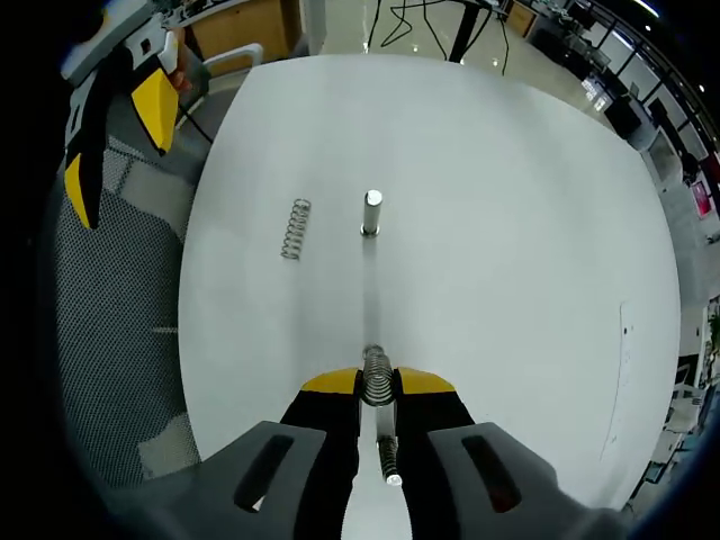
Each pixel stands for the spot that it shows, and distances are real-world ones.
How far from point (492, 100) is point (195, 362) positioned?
50.7cm

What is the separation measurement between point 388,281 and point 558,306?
189 millimetres

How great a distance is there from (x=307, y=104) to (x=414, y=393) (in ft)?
1.030

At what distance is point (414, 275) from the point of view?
19.5 centimetres

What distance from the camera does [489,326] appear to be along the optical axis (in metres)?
0.187

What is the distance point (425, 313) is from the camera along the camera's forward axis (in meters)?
0.187

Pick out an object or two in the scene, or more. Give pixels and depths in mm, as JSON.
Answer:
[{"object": "thin coiled steel spring", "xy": [379, 384], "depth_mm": 107}]

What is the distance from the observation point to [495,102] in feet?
0.878

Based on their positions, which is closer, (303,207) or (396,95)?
(303,207)

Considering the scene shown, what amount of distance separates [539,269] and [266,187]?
289 mm

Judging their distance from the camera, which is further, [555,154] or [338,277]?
[555,154]

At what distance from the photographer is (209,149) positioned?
22.4 cm

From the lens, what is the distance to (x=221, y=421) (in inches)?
5.97

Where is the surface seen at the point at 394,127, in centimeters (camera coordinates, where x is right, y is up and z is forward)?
(2.7, 15.6, 23.5)

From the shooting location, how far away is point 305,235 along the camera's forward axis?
0.198m

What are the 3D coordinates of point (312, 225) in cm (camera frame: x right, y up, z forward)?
(-5.0, 3.6, 20.1)

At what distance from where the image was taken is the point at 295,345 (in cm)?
17.5

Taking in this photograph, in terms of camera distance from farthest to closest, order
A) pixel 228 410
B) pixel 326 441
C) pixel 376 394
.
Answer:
pixel 228 410 → pixel 376 394 → pixel 326 441
